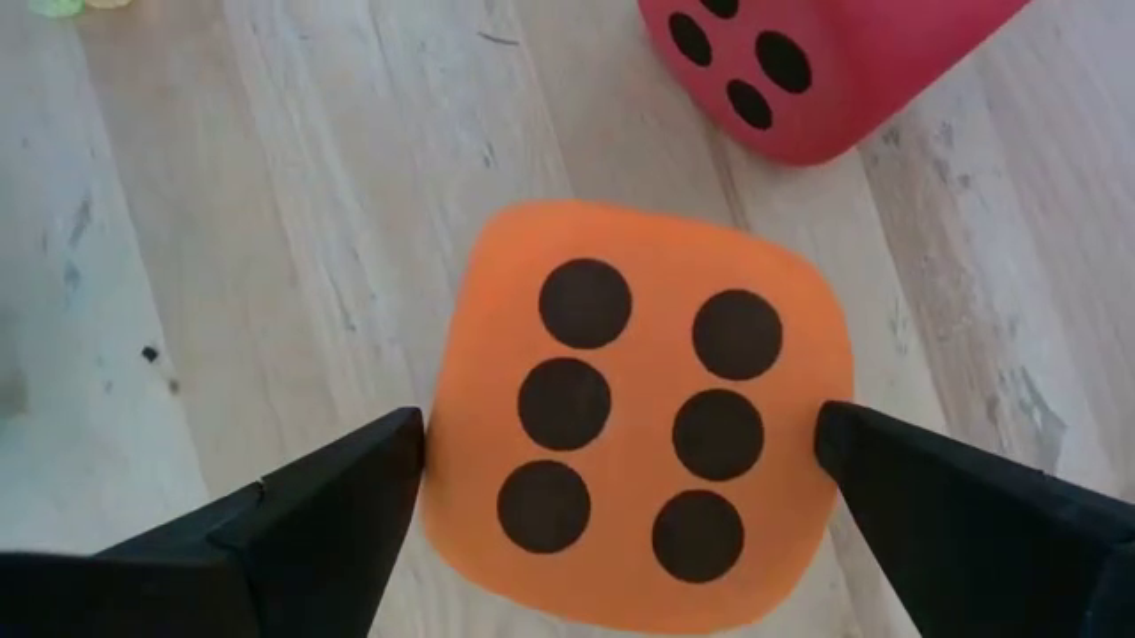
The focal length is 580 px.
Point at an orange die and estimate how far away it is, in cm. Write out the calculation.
Position in the image: (628, 493)
Edges: (440, 382), (812, 456)
Apparent span = √((812 - 440)² + (456 - 382)²) = 379 px
Actual span ≈ 6.8 cm
Depth = focal length · actual span / apparent span = 580 · 6.8 / 379 = 10.4 cm
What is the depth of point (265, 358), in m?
0.181
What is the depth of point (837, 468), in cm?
10.5
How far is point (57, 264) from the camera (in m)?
0.181
